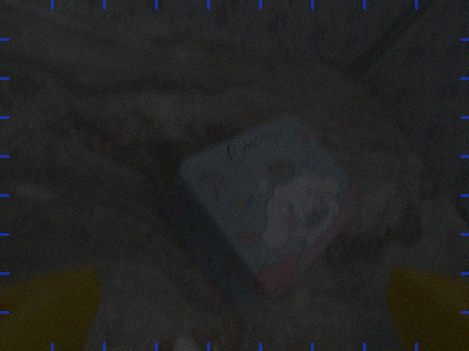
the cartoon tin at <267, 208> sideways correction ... Right by 0.022 metres
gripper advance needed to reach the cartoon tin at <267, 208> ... 0.140 metres
